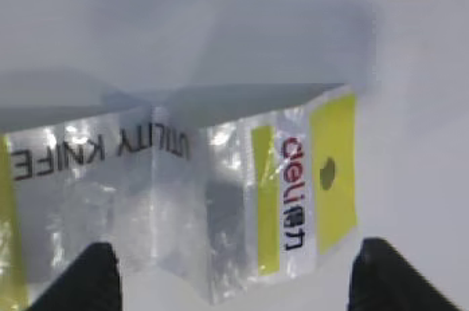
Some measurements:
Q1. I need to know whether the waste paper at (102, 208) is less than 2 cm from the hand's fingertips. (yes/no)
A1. No

